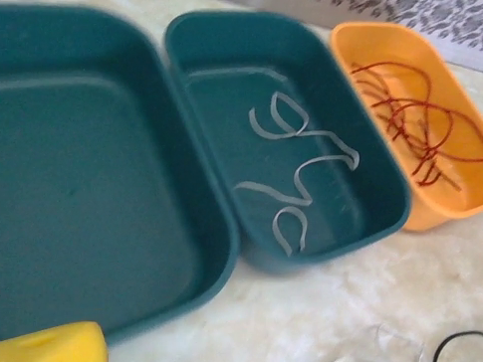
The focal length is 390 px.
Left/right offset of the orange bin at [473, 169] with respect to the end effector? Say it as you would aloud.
right: twenty-one centimetres

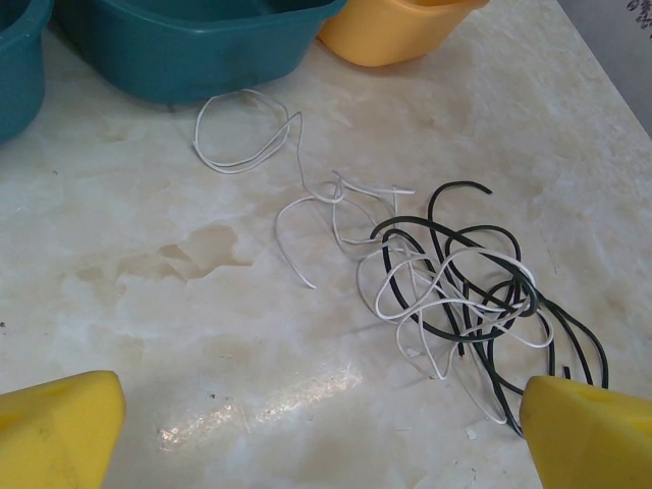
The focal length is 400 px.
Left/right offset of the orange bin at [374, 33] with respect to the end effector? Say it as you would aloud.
right: four centimetres

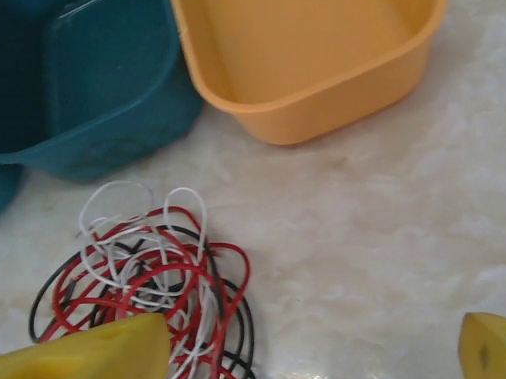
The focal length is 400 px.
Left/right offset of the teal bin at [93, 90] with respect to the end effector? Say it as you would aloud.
left: twenty centimetres

